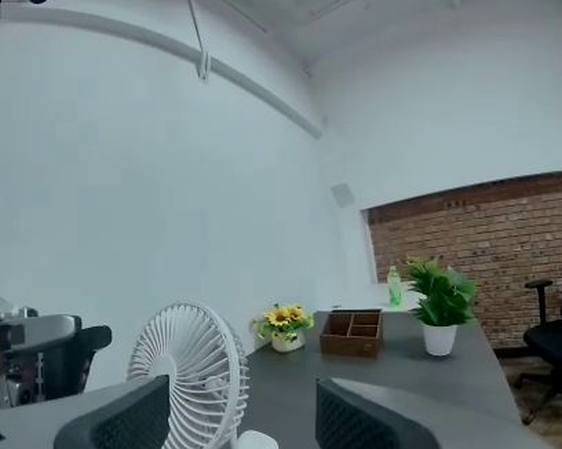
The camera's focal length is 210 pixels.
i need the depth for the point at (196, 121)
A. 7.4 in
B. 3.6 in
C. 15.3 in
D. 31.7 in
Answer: D.
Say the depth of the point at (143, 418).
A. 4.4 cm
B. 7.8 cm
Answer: A.
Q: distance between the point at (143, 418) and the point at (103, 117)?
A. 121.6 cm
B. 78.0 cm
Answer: B.
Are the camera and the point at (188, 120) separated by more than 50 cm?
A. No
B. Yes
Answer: B.
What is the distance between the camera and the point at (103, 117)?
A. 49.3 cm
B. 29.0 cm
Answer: A.
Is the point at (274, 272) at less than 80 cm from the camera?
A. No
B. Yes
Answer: A.
